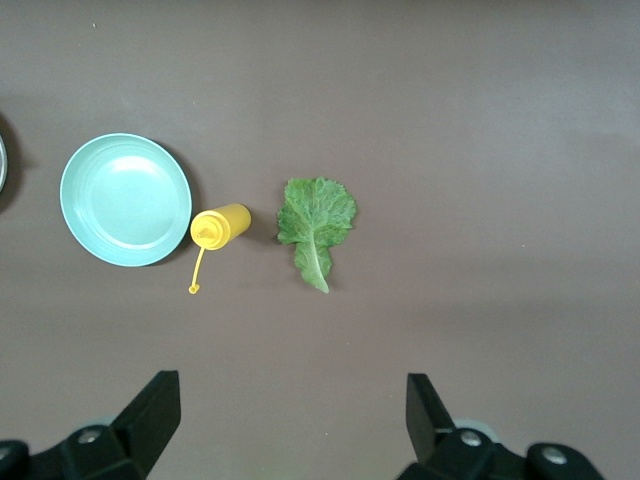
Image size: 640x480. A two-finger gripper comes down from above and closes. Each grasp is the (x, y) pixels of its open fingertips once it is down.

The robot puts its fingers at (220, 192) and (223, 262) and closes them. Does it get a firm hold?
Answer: Yes

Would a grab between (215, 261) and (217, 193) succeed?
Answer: Yes

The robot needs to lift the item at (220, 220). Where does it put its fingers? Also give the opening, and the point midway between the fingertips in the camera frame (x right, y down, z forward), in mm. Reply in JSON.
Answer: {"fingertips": [[202, 203], [229, 252]], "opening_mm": 68, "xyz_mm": [-131, -17, 477]}

